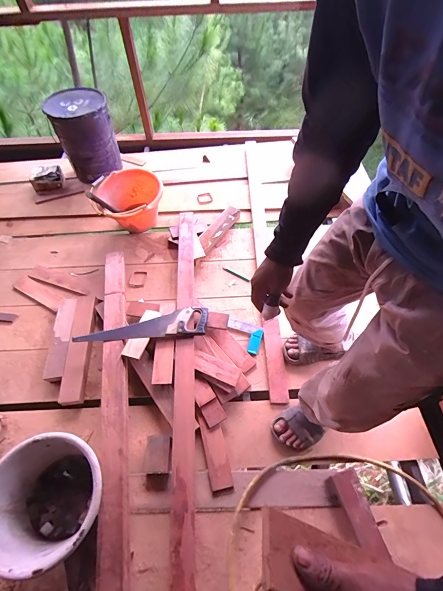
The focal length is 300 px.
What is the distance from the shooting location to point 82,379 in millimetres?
1038

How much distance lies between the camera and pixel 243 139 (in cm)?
194.9

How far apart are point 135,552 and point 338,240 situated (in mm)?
963

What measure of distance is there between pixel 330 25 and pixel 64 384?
111.6 cm

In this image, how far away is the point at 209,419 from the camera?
0.977 meters

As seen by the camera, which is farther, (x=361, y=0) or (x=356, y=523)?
(x=356, y=523)

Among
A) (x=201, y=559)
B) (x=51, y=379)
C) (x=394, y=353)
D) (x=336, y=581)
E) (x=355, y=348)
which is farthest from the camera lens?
(x=51, y=379)

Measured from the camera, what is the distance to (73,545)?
676mm

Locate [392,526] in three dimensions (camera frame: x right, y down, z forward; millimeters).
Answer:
(492, 667, 884)

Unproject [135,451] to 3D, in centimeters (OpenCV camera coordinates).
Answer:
(-27.4, 49.2, 94.4)

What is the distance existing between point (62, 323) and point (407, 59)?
48.56 inches

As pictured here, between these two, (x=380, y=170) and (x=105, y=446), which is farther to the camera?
(x=105, y=446)

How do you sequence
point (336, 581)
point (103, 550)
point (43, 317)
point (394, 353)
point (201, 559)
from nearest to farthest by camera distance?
point (336, 581) < point (394, 353) < point (103, 550) < point (201, 559) < point (43, 317)

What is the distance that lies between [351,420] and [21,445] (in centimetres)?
80.9

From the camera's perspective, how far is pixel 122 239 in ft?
4.715

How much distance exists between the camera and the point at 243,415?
100.5cm

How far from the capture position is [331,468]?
93.2cm

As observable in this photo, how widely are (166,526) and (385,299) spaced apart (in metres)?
0.856

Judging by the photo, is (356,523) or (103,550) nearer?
(103,550)

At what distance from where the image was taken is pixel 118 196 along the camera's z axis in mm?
1429

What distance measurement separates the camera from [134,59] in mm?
1636

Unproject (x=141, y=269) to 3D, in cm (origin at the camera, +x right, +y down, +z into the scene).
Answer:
(-37.0, -12.0, 134.6)

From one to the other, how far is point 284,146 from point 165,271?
1132mm
